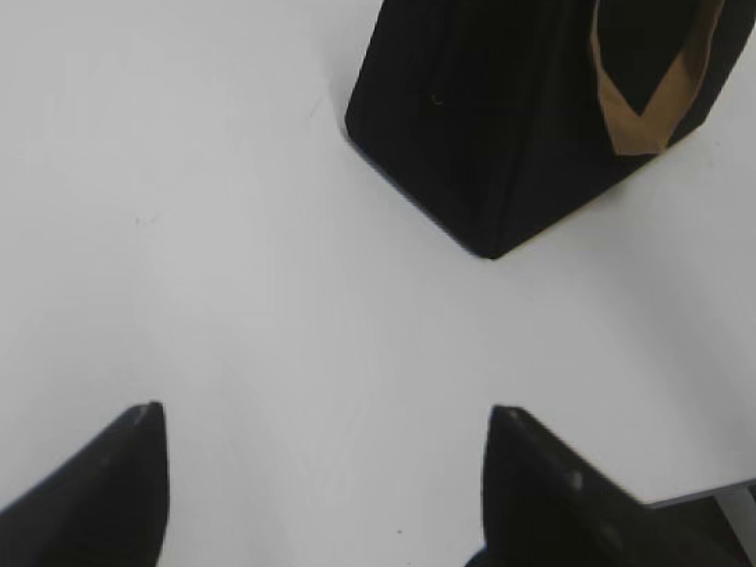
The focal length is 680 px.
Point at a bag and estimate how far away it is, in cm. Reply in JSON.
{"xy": [522, 85], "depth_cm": 36.5}
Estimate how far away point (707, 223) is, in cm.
47.6
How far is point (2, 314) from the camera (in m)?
0.398
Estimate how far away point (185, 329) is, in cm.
39.9
